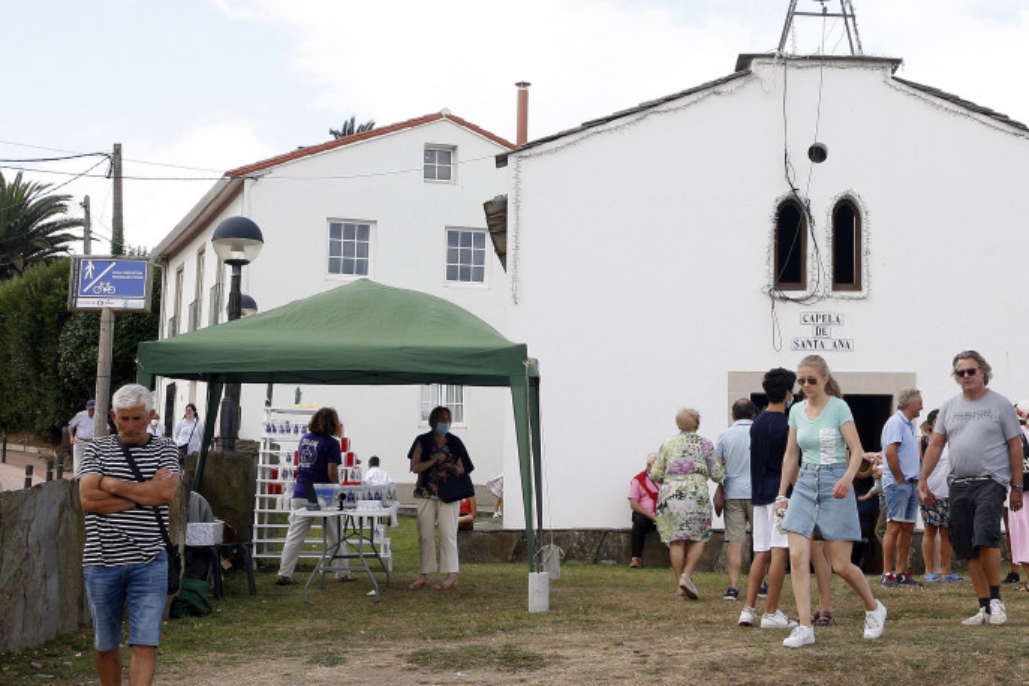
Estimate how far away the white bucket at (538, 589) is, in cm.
1148.4
